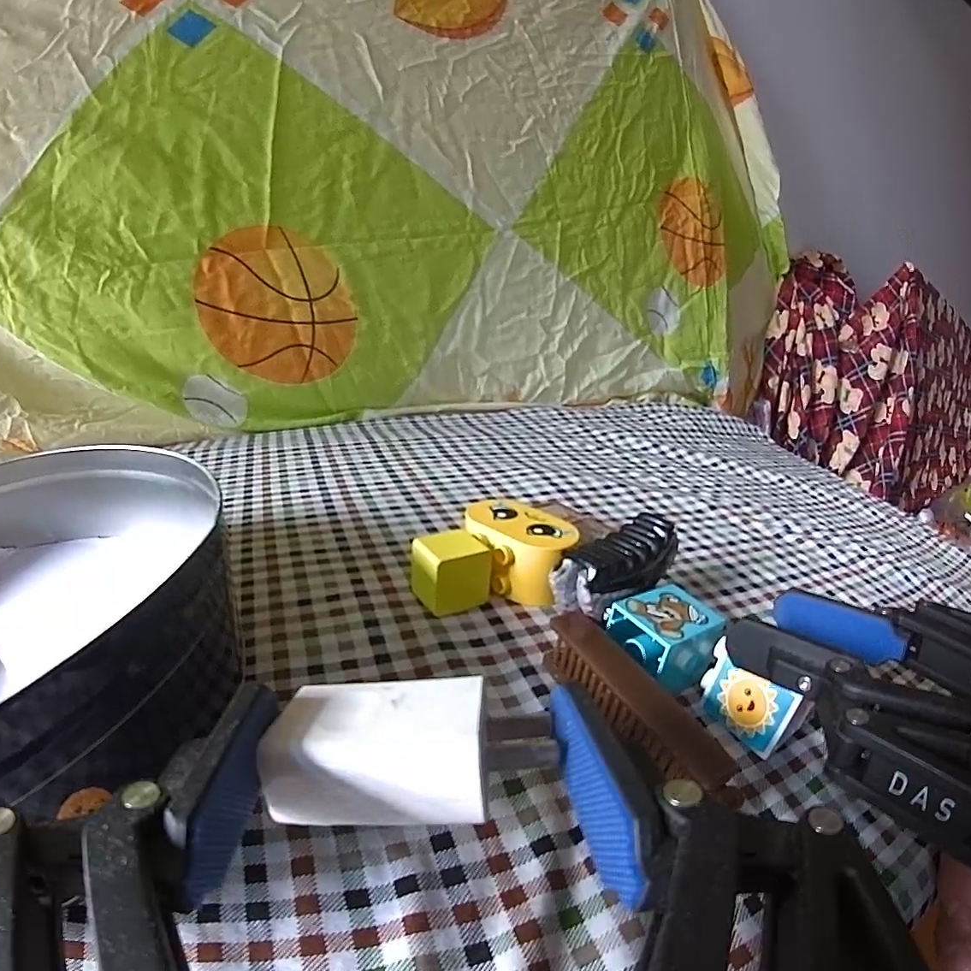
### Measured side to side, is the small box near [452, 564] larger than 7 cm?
No.

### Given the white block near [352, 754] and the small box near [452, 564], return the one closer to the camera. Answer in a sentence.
The white block is the nearer one.

